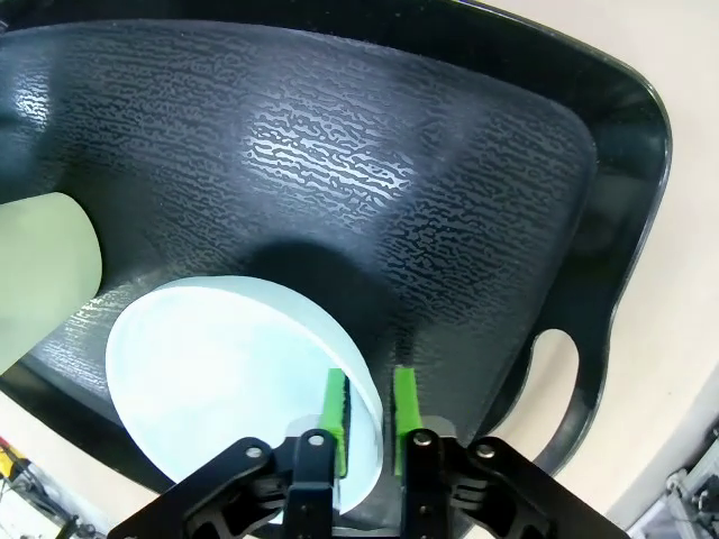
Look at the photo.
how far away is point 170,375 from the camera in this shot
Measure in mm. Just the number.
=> 158
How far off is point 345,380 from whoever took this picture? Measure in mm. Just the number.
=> 131
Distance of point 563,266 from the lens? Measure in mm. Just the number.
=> 149
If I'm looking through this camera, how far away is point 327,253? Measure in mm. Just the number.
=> 164
